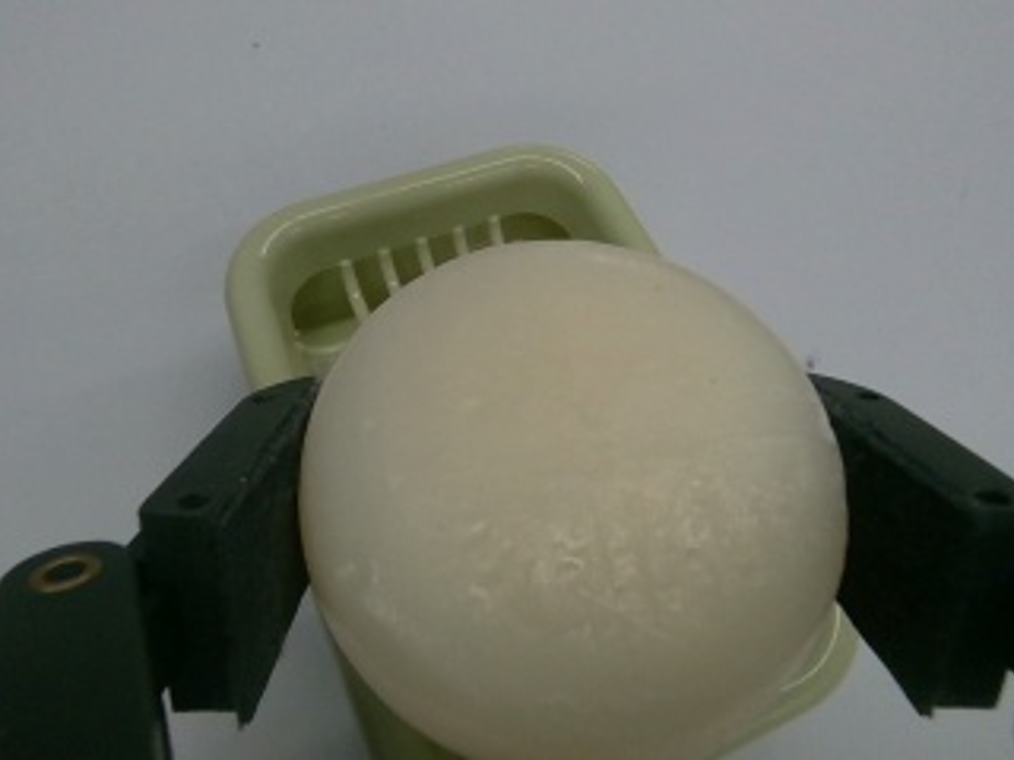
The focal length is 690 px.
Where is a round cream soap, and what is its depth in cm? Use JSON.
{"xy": [575, 508], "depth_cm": 6.9}
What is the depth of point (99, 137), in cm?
18.5
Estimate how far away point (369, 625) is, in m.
0.069
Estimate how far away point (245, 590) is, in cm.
7.0
